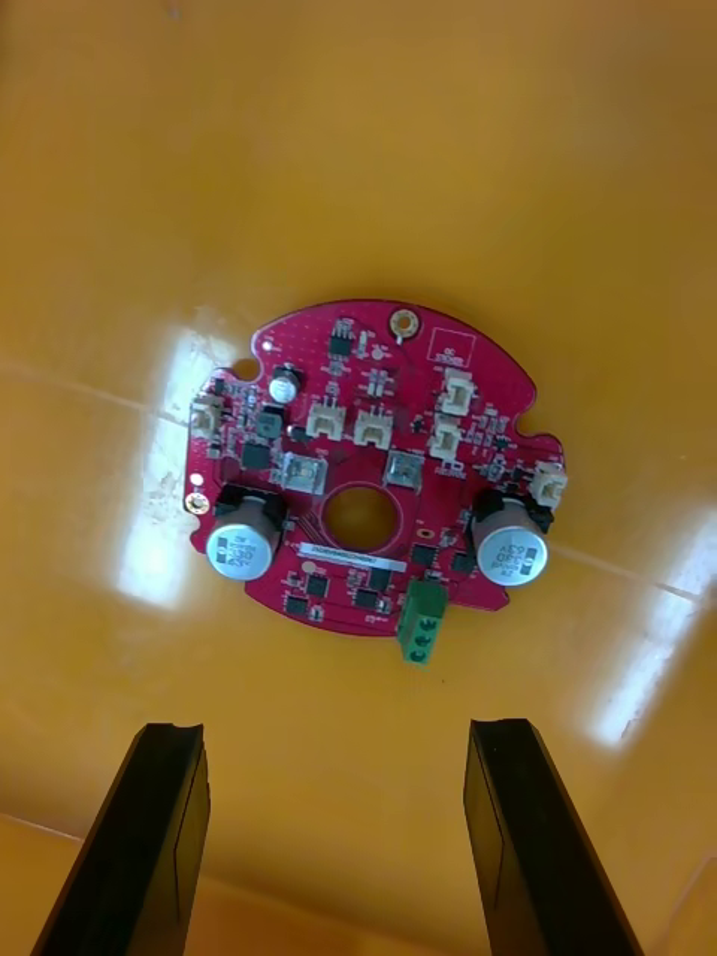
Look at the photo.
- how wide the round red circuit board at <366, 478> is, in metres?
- about 0.088 m
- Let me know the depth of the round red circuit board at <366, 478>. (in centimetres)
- about 14.4 cm
